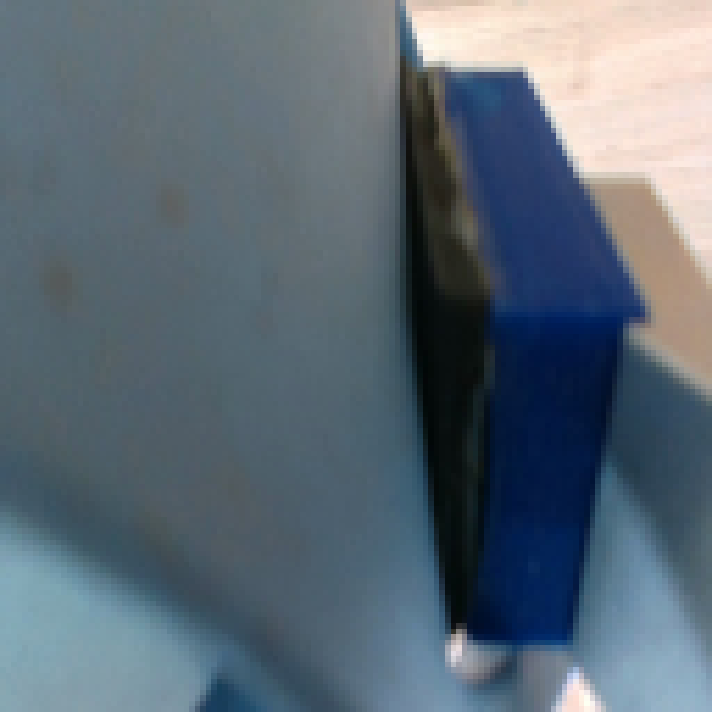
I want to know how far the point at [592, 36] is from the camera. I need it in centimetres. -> 34.6 centimeters
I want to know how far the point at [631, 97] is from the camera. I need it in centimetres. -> 34.2 centimeters
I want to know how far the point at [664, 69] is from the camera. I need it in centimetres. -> 34.0 centimeters
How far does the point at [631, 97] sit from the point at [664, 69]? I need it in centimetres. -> 1.8 centimeters
